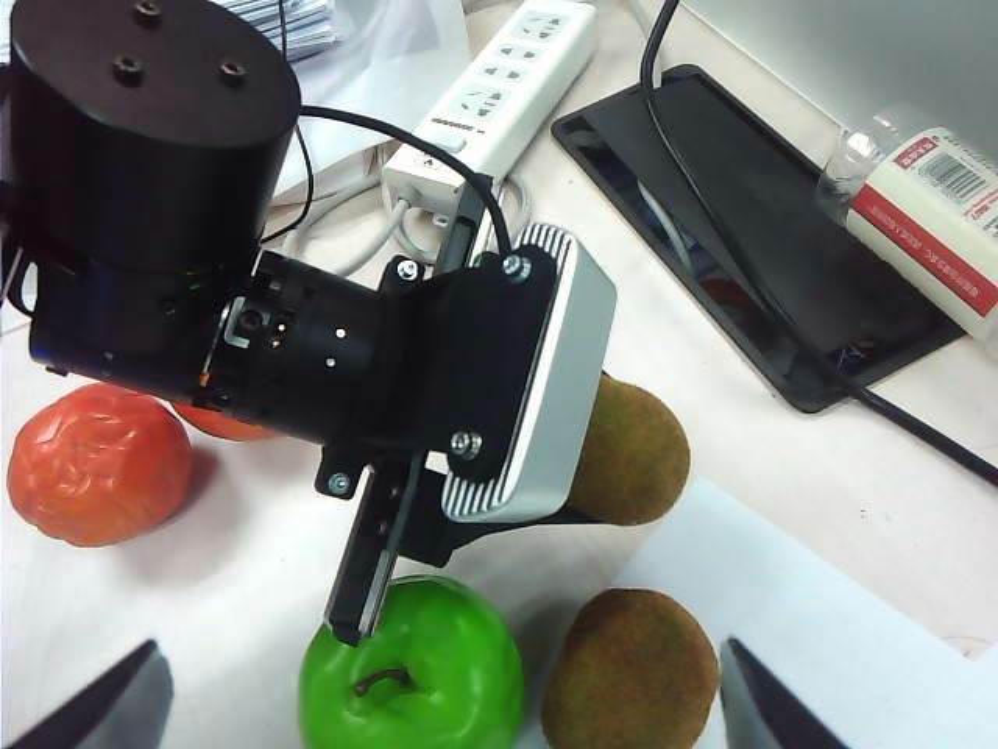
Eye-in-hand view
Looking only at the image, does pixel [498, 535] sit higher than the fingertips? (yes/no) Yes
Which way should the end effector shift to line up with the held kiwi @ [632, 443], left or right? right
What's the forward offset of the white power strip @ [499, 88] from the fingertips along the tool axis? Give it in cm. 41.8
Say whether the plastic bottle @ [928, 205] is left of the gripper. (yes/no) No
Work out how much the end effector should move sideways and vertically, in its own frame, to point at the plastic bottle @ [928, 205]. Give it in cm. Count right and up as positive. [19.7, -2.4]
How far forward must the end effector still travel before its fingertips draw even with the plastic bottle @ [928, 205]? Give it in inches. 10.3
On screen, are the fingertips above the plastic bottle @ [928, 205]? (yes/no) No
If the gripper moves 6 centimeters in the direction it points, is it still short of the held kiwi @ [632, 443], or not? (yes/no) Yes
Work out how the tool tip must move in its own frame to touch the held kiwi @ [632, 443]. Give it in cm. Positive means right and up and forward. [4.9, -6.7, 13.4]
